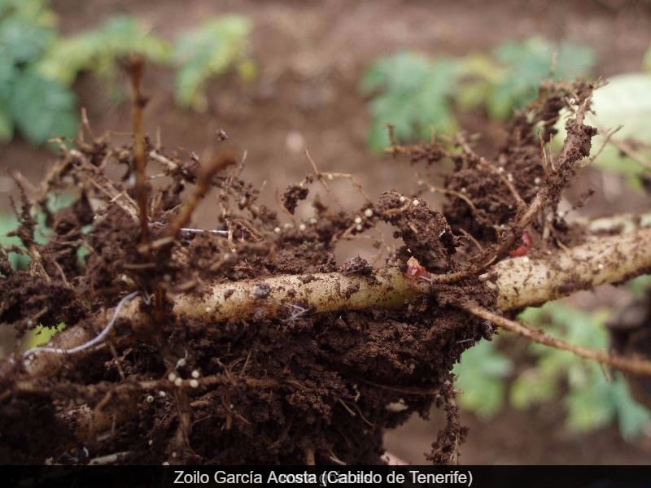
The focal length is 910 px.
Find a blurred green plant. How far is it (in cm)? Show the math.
Pixel: (463, 85)
Opposite edges: (370, 106), (593, 54)
Span in the image = sqrt((593 - 370)^2 + (106 - 54)^2) = 229 px
Physical span: about 30.0 cm
Distance = focal length * physical span / span in the image = 910 * 30.0 / 229 = 119.2 cm
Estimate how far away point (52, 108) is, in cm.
117.8
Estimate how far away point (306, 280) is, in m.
0.412
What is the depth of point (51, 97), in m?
1.176
